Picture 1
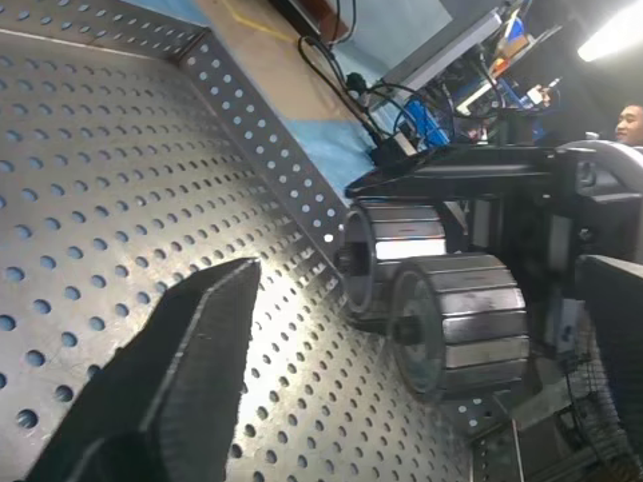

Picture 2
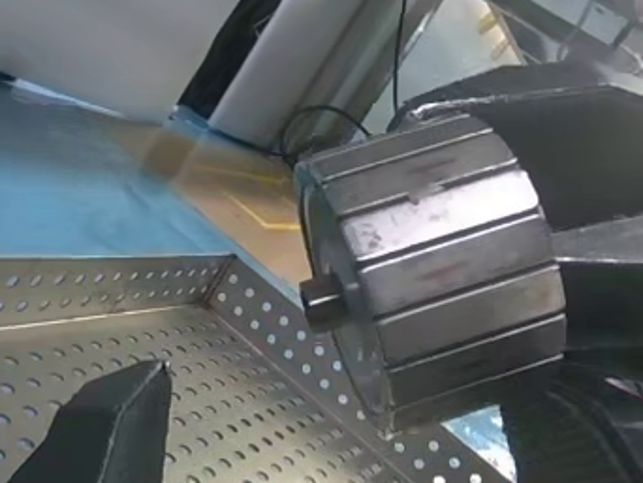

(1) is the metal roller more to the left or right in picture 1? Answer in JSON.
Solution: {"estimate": "right"}
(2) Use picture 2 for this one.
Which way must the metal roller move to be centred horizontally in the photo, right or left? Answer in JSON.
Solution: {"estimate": "left"}
